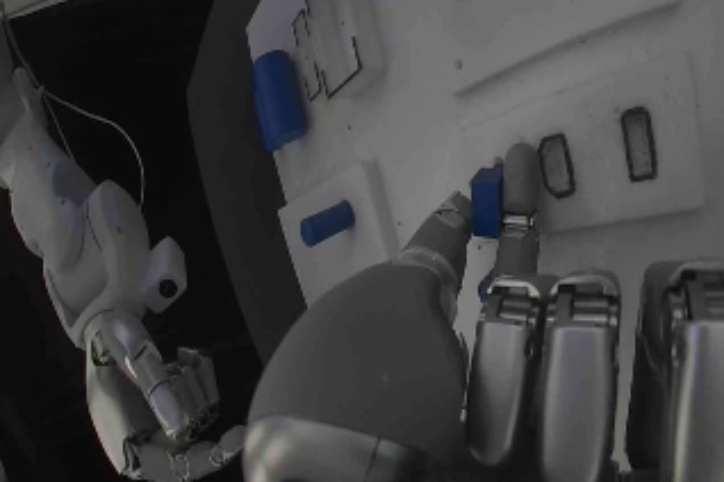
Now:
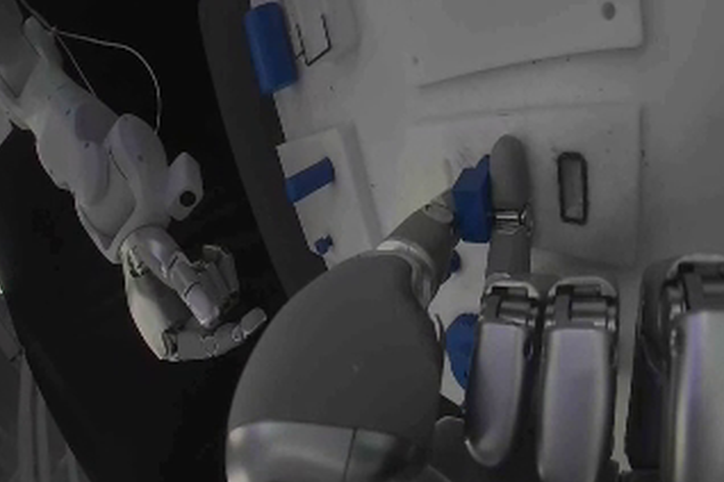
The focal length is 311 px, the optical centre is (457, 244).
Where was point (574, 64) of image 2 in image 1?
[619, 35]
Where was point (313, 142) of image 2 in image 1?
[326, 188]
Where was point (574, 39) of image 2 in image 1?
[621, 7]
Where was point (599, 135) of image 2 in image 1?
[655, 85]
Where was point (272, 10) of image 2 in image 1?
[280, 57]
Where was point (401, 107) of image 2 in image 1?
[437, 124]
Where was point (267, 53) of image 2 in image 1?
[278, 98]
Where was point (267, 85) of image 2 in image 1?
[273, 132]
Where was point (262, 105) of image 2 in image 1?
[259, 172]
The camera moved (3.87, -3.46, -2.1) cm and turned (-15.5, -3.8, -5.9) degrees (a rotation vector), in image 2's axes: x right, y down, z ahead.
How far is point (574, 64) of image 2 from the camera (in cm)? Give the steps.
Match in image 1: (619, 35)
Lens distortion: too large to triangulate
Depth by eye: about 10.2 cm
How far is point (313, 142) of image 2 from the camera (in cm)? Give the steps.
Match in image 1: (326, 188)
Lens distortion: too large to triangulate
Depth by eye: about 22.7 cm
